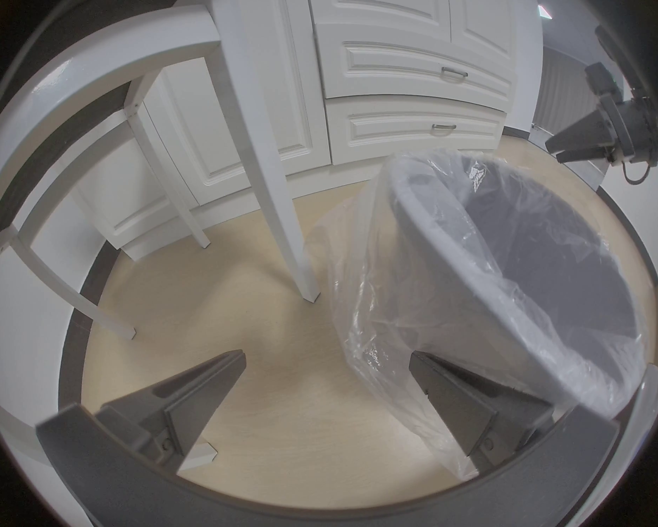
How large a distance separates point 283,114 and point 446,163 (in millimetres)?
400

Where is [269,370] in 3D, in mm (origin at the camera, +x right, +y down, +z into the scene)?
(-96, 172, 259)

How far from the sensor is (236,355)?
0.085 m

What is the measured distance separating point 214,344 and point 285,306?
15.8 cm

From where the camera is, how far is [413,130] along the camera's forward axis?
457 millimetres

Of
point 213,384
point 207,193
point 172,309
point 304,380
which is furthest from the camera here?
point 207,193

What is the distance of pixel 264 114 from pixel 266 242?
0.353 m

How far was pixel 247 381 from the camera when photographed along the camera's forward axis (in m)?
0.248

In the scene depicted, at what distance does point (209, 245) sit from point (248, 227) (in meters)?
0.126

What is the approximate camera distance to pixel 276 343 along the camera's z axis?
28.6cm

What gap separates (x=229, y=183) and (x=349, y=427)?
0.588 m

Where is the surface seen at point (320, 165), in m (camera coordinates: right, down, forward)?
(-0.024, -0.280, 0.481)

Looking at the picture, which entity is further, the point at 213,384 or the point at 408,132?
the point at 408,132

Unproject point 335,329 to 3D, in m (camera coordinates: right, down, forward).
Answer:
(0.011, 0.109, 0.292)

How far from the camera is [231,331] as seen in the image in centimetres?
30.5

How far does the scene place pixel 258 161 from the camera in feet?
0.427

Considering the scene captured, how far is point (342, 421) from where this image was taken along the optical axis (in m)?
0.205

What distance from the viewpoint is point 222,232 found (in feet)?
1.623

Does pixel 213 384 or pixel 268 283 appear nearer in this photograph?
pixel 213 384

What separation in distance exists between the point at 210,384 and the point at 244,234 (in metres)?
0.469

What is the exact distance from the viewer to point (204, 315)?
0.329 metres

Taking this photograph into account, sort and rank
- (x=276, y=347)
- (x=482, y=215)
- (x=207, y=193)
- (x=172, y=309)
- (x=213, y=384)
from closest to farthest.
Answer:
(x=213, y=384) < (x=482, y=215) < (x=276, y=347) < (x=172, y=309) < (x=207, y=193)

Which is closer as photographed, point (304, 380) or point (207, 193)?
point (304, 380)
